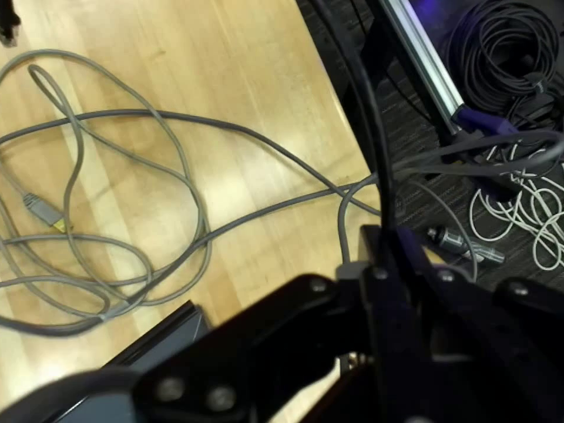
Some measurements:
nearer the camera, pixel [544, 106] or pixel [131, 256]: Pixel [131, 256].
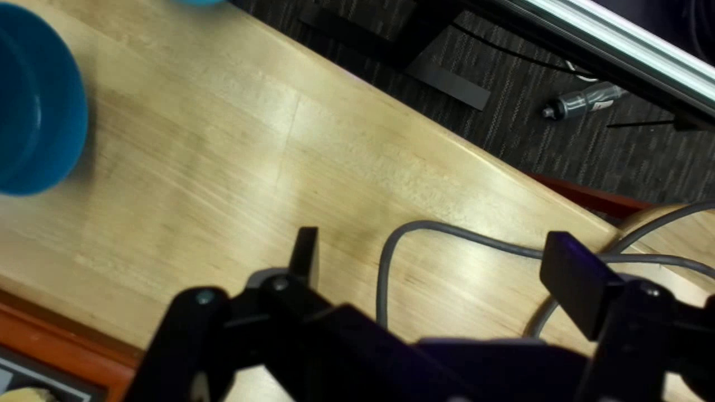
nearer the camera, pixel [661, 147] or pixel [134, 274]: Pixel [134, 274].
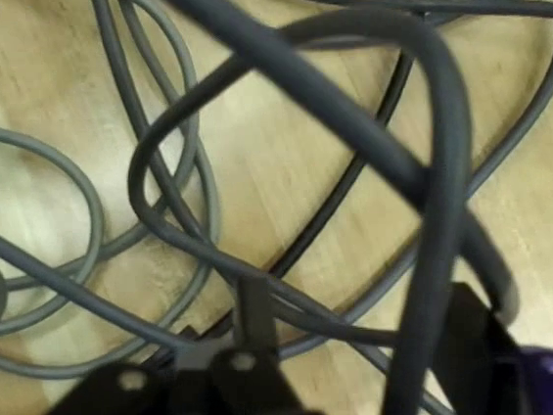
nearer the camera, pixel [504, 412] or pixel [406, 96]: Pixel [504, 412].
